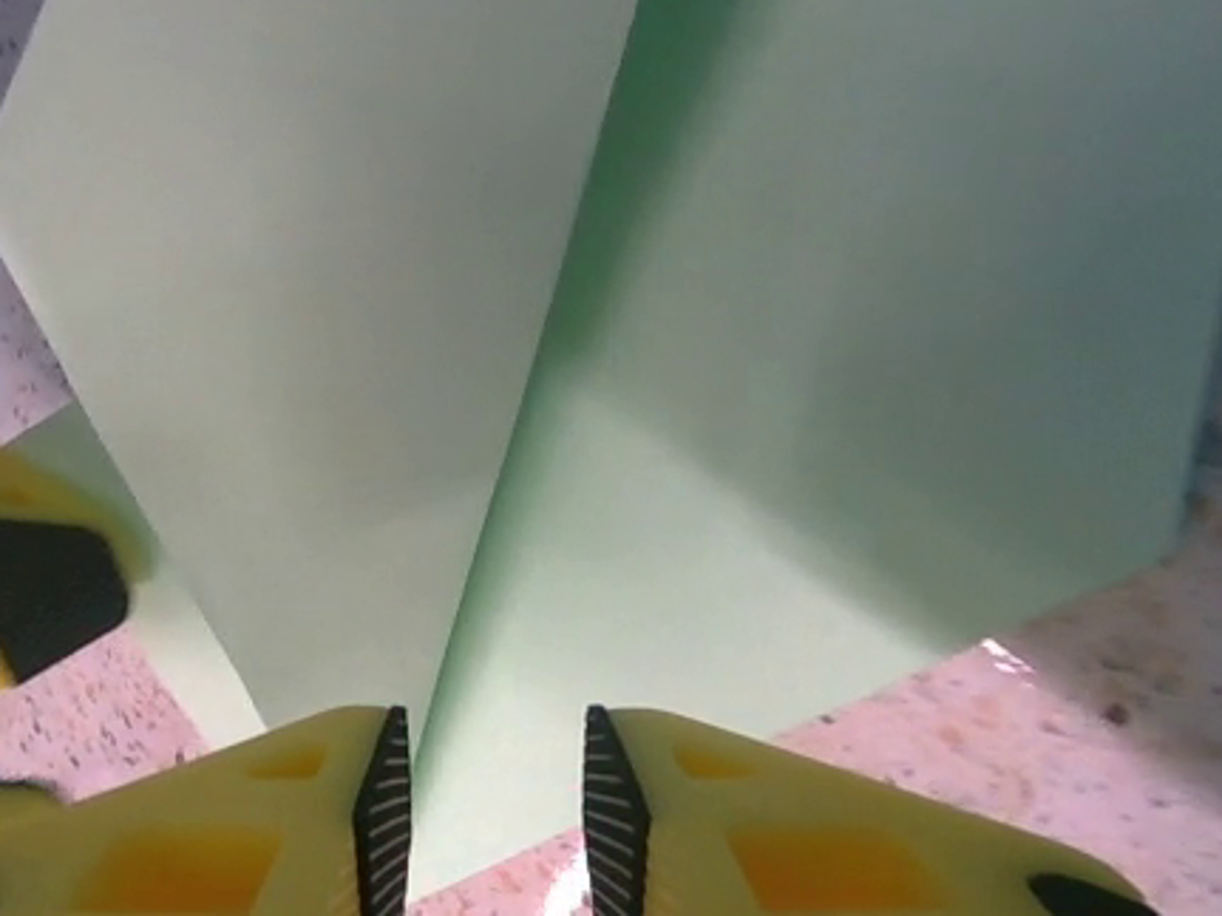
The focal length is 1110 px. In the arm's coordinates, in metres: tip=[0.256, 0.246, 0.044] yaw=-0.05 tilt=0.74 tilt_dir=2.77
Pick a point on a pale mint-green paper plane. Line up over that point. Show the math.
Pale mint-green paper plane: pixel (869, 367)
Where the gripper would land: (722, 602)
Gap right in the image ≈ 0.015 m
Gap up in the image ≈ 0.029 m
Image right, in the arm's axes = (cos(yaw), sin(yaw)) = (cos(-0.05), sin(-0.05)) = (0.999, -0.050)
Image up, in the arm's axes = (-sin(yaw), cos(yaw)) = (0.050, 0.999)
Move = gap right × image right + gap up × image up = 0.015 × (0.999, -0.050) + 0.029 × (0.050, 0.999) = (0.016, 0.028) m
New position = tip + move = (0.256, 0.246) + (0.016, 0.028) = (0.272, 0.274) m
Distance to move = √(0.016² + 0.028²) = 0.032 m
Lined up already (within 0.02 m)? 0.032 ≥ 0.02, so no
